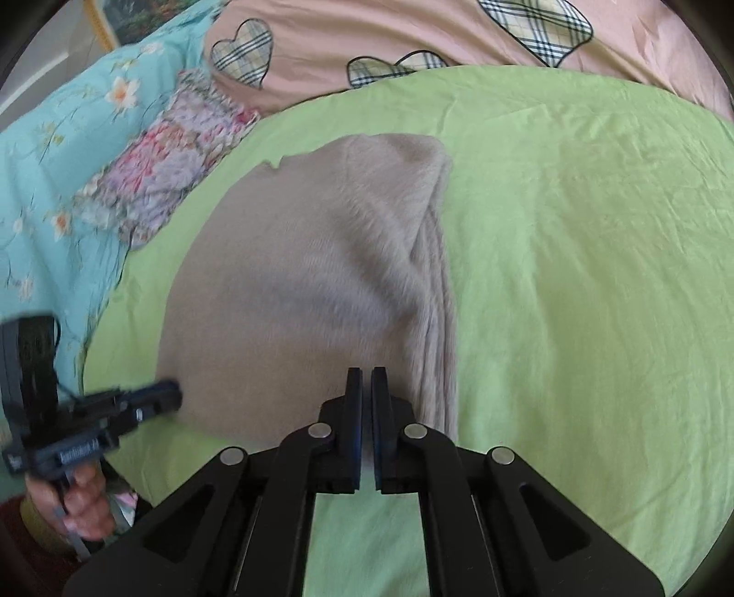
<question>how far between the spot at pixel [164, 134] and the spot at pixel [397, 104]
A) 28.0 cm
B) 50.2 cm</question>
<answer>B</answer>
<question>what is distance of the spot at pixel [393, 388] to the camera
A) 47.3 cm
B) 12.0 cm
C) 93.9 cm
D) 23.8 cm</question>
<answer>B</answer>
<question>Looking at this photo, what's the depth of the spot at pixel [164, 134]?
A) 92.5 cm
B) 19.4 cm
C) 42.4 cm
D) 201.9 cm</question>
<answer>C</answer>
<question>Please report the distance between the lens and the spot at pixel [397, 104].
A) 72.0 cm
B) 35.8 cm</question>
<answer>B</answer>
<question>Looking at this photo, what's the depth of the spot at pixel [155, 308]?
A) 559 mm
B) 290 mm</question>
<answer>B</answer>
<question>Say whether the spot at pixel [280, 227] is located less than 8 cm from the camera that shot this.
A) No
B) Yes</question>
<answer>A</answer>
